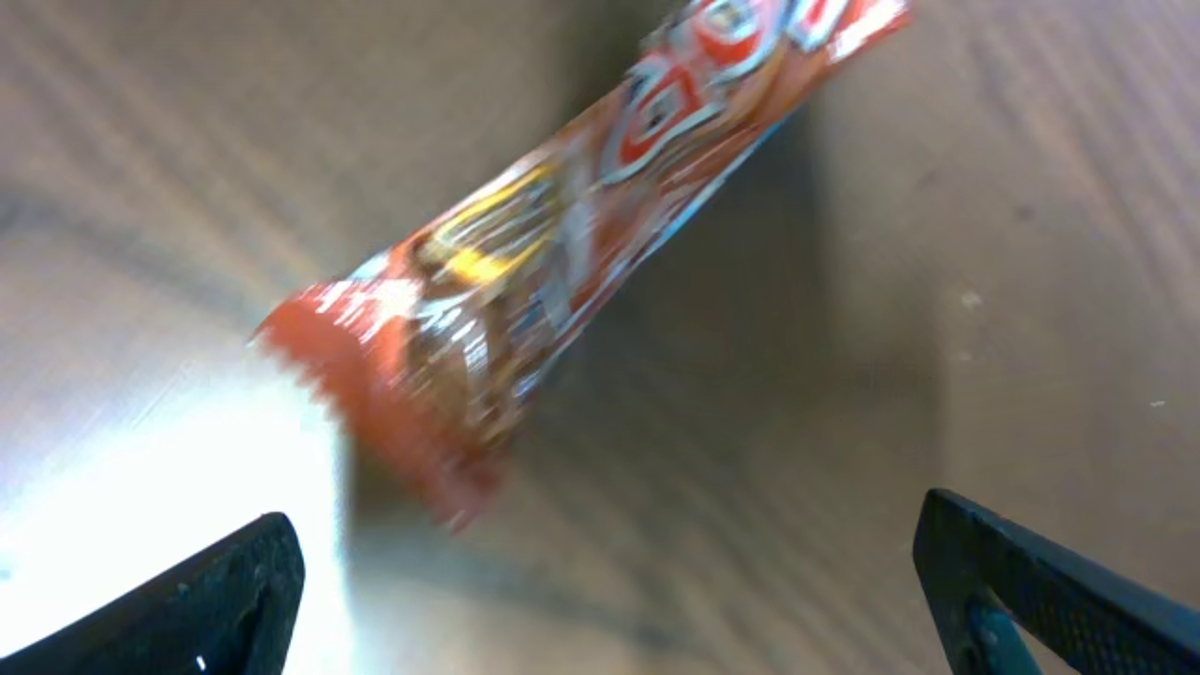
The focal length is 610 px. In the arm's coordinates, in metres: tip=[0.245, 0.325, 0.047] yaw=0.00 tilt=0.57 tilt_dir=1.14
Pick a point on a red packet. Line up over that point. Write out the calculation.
Red packet: at (426, 338)
Going straight down, the gripper lands at: (535, 496)
Offset right in the picture ≈ -0.026 m
Offset up in the picture ≈ 0.035 m
Picture right, in the arm's axes = (cos(yaw), sin(yaw)) = (cos(0.00), sin(0.00)) = (1.000, 0.000)
Picture up, in the arm's axes = (-sin(yaw), cos(yaw)) = (0.000, 1.000)
Move = offset right × picture right + offset up × picture up = -0.026 × (1.000, 0.000) + 0.035 × (0.000, 1.000) = (-0.026, 0.035) m
Goal = tip + move = (0.245, 0.325) + (-0.026, 0.035) = (0.219, 0.360) m
Length of the move = √((-0.026)² + 0.035²) = 0.044 m
Lined up before moving (within 0.02 m)? 0.044 ≥ 0.02, so no
